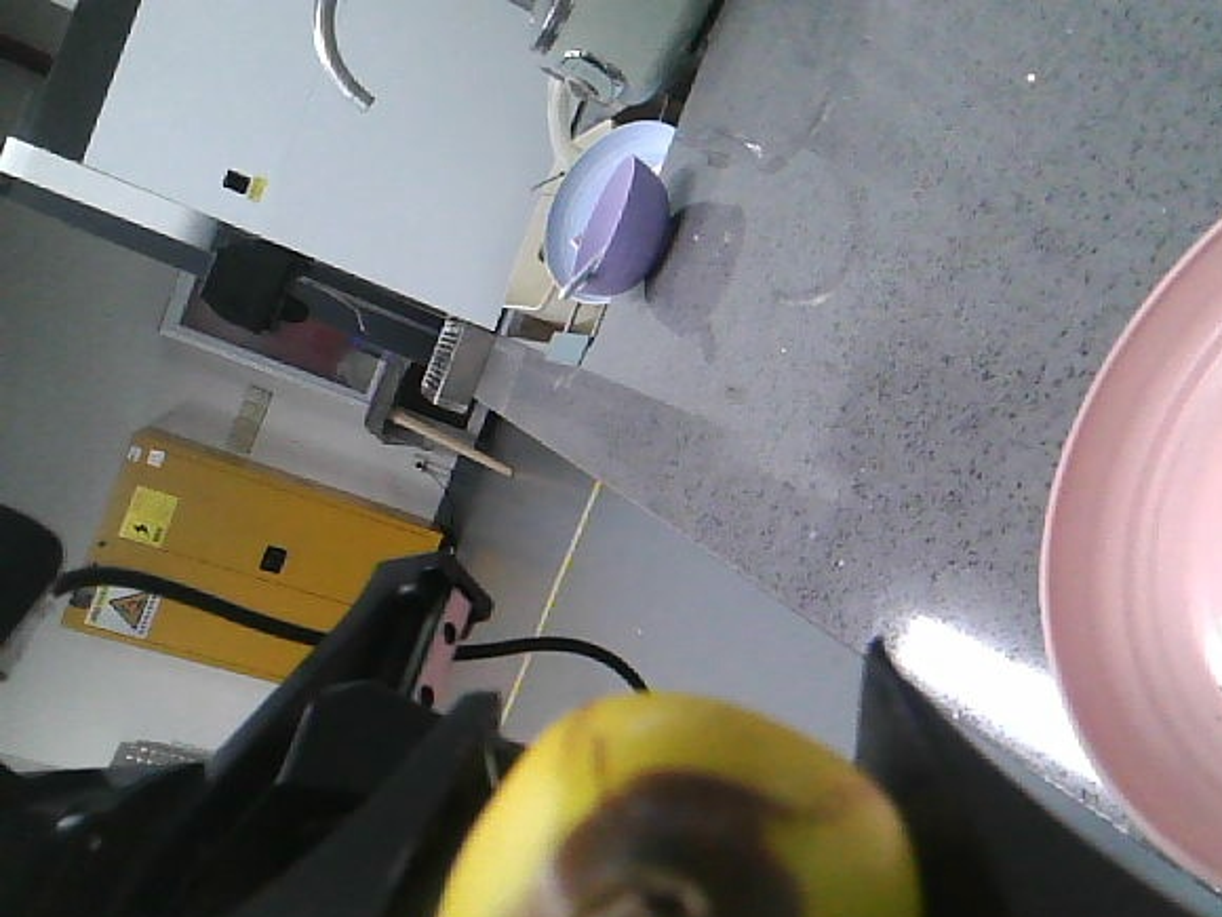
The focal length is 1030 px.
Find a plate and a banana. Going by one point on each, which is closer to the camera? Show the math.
Plate: pixel (647, 138), depth ≈ 116.1 cm
Banana: pixel (677, 854), depth ≈ 7.4 cm
Compare the depths: 7.4 < 116.1
Closer: banana
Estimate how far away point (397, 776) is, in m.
0.094
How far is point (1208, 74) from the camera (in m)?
0.372
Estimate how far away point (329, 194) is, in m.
1.743
